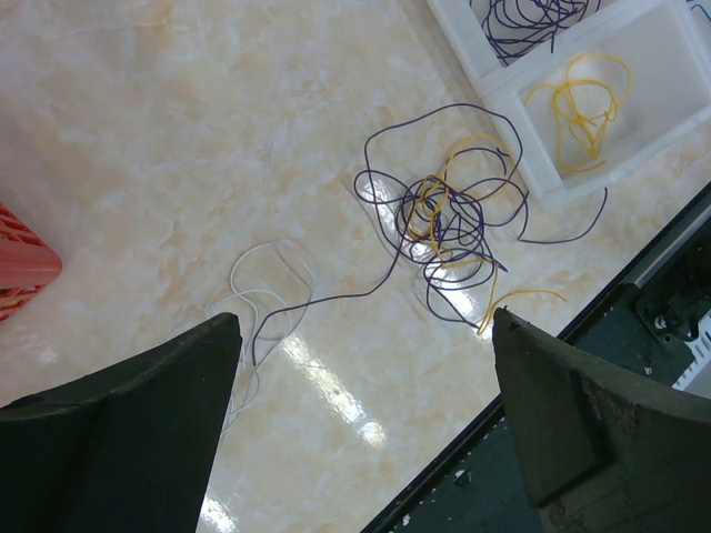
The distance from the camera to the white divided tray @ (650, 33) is 401 mm.
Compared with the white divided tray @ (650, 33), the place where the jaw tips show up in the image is lower.
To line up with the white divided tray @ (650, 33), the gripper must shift right.
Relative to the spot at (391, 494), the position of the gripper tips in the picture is higher.
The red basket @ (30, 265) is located 241 mm from the end effector's fingertips.
